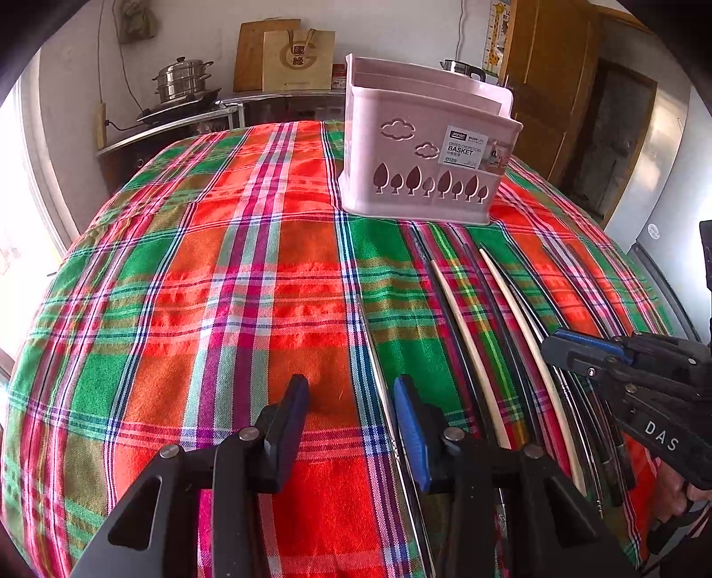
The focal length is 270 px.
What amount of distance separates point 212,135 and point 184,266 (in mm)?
410

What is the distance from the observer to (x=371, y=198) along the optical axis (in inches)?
8.40

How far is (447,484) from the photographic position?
0.191ft

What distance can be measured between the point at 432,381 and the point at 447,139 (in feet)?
0.58

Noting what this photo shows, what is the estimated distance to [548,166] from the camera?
121.8 cm

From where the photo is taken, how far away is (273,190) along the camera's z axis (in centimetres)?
23.7

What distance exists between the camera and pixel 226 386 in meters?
0.12

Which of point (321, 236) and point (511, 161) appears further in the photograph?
point (511, 161)

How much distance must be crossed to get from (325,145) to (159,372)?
0.36 meters

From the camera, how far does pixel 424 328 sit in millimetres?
152

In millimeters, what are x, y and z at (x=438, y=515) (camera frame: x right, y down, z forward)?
(37, 88, 90)

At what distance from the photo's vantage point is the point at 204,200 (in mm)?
225

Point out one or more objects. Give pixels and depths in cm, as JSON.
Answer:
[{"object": "thin silver chopstick", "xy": [378, 378], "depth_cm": 13.1}]

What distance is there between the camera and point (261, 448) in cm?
7.1

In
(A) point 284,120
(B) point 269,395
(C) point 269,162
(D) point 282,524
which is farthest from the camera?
(A) point 284,120

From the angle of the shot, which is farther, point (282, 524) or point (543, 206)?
point (543, 206)

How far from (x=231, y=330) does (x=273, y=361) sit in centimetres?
3.2

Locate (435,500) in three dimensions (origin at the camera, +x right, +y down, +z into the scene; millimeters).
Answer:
(36, 82, 94)
